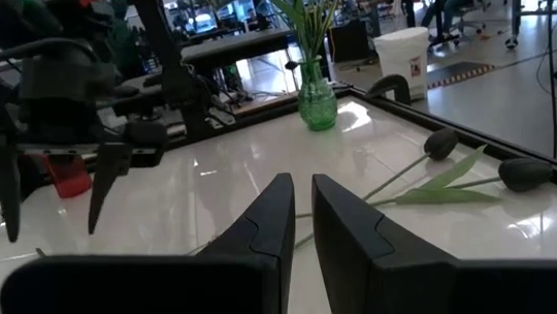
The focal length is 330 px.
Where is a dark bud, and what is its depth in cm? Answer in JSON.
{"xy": [524, 173], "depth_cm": 34.5}
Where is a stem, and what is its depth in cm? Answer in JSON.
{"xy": [396, 176], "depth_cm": 42.8}
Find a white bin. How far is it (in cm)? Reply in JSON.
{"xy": [400, 45], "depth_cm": 293.9}
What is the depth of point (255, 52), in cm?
124.1
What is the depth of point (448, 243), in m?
0.309
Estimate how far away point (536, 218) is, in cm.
31.0
